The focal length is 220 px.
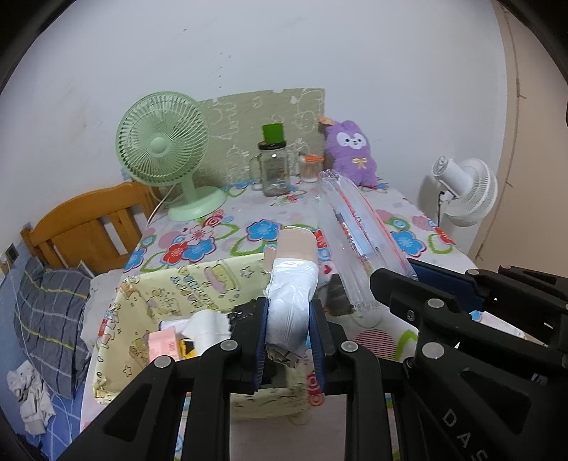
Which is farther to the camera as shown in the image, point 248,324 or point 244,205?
point 244,205

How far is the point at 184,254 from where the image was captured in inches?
15.95

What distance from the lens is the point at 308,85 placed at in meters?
0.51

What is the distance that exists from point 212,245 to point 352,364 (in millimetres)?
394

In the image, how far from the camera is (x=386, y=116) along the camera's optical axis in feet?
1.92

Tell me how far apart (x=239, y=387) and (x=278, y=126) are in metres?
0.53

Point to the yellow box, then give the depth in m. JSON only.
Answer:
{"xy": [149, 294], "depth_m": 0.232}

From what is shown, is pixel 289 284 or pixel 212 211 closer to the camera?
pixel 289 284

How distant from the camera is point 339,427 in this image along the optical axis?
16.4 cm

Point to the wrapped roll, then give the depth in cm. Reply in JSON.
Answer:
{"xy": [292, 279], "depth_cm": 12.7}

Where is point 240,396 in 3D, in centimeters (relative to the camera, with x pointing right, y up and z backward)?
(-3.1, -10.0, -12.0)

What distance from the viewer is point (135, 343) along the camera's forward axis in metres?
0.19

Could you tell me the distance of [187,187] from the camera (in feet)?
1.71

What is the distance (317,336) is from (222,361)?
1.69 inches

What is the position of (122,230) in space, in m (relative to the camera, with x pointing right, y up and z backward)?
(-0.604, 0.064, -0.640)

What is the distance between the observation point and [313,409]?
18.5 cm

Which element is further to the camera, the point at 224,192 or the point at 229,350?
the point at 224,192

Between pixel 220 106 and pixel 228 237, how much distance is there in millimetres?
395

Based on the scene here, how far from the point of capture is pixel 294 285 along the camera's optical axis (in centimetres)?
12.3
